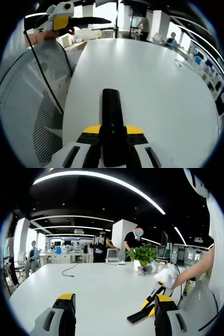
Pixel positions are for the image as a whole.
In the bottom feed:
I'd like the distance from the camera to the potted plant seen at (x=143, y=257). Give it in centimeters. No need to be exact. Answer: Somewhere near 78 cm.
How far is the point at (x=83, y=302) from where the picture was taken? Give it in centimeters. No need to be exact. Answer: I'd say 26 cm.
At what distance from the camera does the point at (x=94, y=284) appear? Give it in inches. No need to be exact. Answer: 18 in, roughly.
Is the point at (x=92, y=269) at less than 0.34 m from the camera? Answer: no
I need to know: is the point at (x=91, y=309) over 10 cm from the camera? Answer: yes
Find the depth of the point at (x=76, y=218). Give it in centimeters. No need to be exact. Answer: It's 319 cm away.
